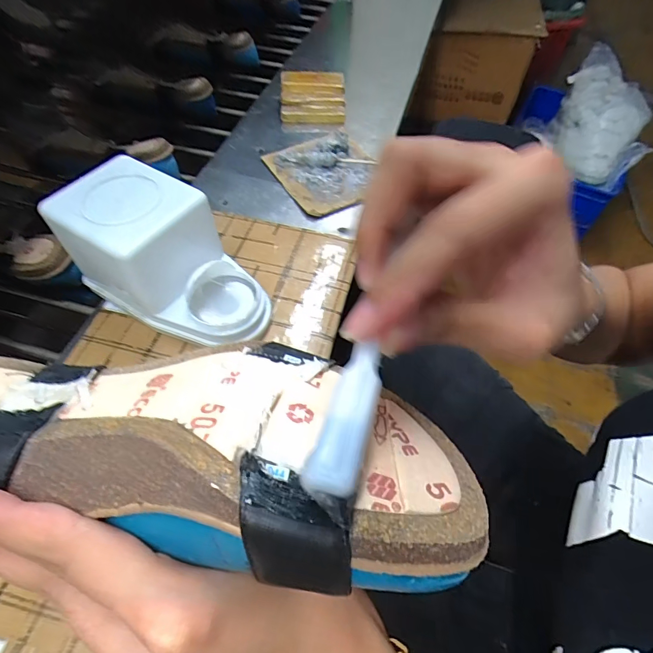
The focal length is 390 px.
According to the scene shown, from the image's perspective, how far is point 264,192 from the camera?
1.685 feet

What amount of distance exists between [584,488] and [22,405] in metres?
0.28

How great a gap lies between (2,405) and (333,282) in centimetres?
31.1

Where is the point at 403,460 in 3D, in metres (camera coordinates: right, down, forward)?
(0.026, 0.045, 0.132)

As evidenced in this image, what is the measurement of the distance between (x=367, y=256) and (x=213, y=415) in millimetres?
78

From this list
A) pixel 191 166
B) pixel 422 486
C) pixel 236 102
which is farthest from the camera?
pixel 236 102

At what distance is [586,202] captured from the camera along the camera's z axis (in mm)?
1378

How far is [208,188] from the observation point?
1.680 ft

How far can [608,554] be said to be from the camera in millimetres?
180

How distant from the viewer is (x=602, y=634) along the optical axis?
6.29 inches

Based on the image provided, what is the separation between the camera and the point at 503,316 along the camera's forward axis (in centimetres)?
13.9

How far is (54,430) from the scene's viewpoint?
0.14 m

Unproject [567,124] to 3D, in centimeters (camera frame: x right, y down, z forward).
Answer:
(93.4, -78.3, 152.2)

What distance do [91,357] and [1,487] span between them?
0.25 metres

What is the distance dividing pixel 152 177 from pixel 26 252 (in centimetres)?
20.4

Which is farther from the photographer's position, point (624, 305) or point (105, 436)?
point (624, 305)

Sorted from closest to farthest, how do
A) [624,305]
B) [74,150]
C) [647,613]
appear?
[647,613], [624,305], [74,150]

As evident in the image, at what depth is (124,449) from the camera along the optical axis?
5.08 inches

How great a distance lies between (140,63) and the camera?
0.83 metres

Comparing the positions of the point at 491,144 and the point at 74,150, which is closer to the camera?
the point at 491,144

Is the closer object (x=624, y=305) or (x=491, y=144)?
(x=491, y=144)

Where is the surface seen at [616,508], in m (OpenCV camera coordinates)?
(0.139, 0.087, 0.188)
